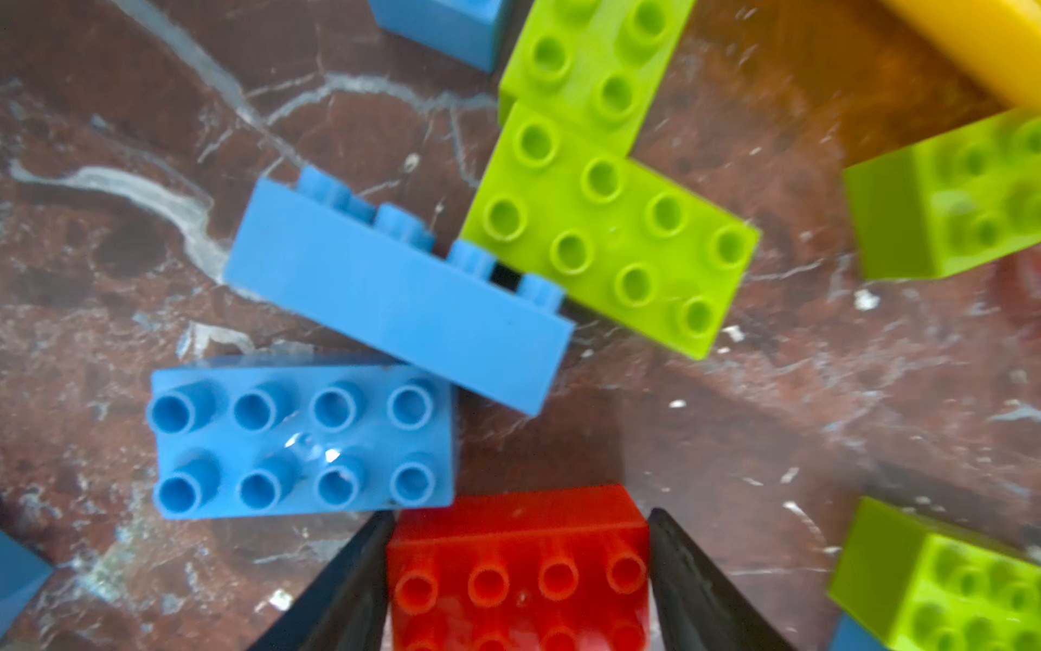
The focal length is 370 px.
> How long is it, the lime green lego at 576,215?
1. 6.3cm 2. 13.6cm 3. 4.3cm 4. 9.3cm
1
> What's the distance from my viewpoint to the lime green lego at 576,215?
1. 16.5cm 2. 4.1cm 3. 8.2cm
3
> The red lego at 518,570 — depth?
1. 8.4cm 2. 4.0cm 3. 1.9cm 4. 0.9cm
1
